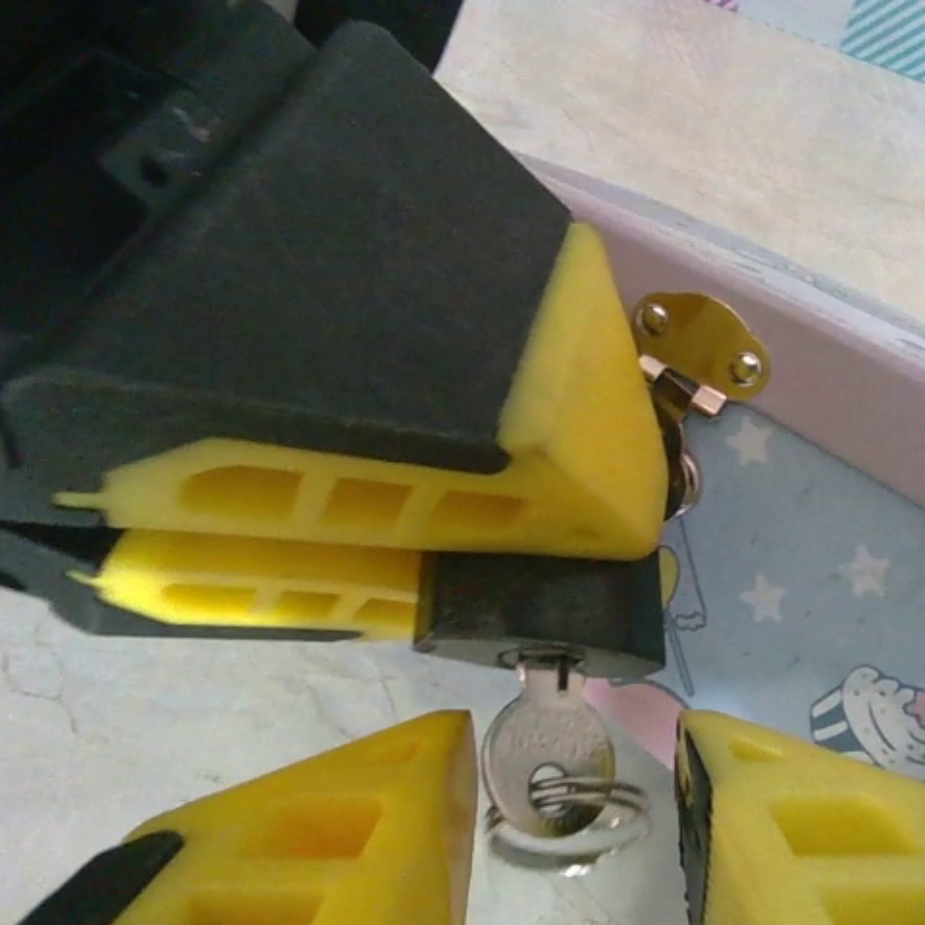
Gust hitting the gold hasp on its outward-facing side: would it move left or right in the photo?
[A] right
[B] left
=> B
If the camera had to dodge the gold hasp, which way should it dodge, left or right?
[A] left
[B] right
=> A
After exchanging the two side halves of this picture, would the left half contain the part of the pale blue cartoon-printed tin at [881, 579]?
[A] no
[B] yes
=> B
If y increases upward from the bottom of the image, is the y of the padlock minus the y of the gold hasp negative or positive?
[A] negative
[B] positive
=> A
